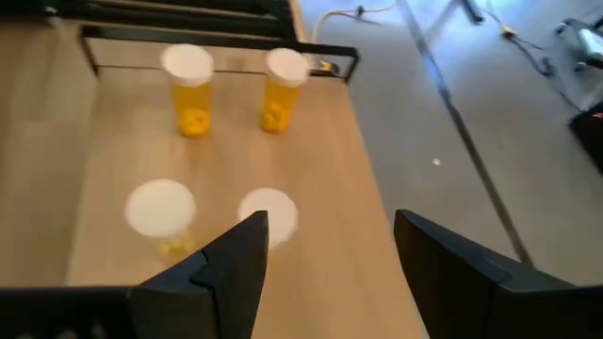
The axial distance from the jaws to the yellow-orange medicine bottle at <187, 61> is 8 cm.
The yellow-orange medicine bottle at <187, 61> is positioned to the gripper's left.
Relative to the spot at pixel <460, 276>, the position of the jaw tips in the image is higher.
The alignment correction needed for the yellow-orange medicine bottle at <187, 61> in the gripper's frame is 8 cm to the left and 5 cm up.
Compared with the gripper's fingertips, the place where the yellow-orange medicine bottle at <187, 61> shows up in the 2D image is higher.
